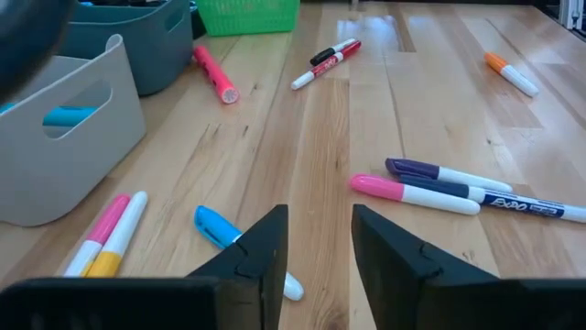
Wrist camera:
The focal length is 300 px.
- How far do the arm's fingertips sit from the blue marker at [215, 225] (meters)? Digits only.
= 0.099
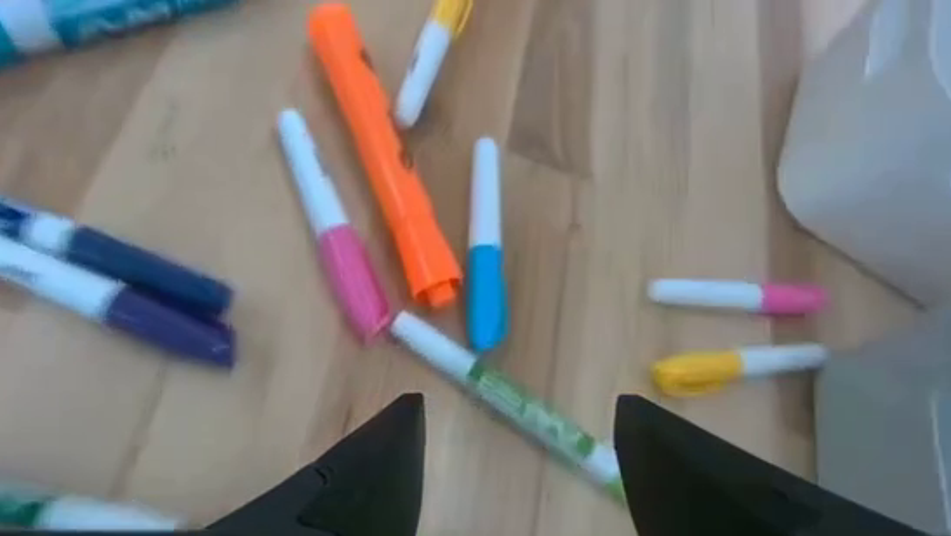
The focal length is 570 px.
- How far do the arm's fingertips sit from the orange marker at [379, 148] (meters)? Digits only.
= 0.123
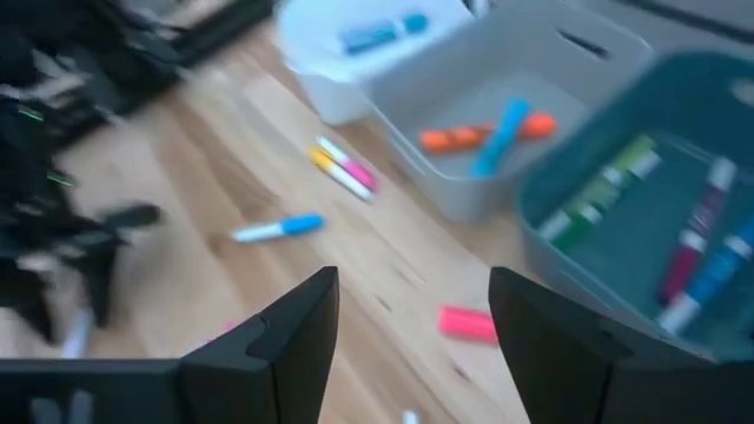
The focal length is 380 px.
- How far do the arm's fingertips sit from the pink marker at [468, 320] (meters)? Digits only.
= 0.179
